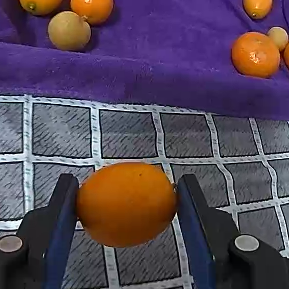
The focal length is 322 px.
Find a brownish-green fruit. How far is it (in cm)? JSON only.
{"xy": [68, 31], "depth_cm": 20.2}
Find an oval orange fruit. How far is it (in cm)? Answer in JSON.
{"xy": [128, 202], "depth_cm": 9.9}
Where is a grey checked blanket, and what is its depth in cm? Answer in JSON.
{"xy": [6, 125], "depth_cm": 17.9}
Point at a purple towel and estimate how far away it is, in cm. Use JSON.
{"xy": [173, 73], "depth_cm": 19.8}
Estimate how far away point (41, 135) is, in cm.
18.4
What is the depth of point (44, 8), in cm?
21.7
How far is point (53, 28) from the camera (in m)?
0.202
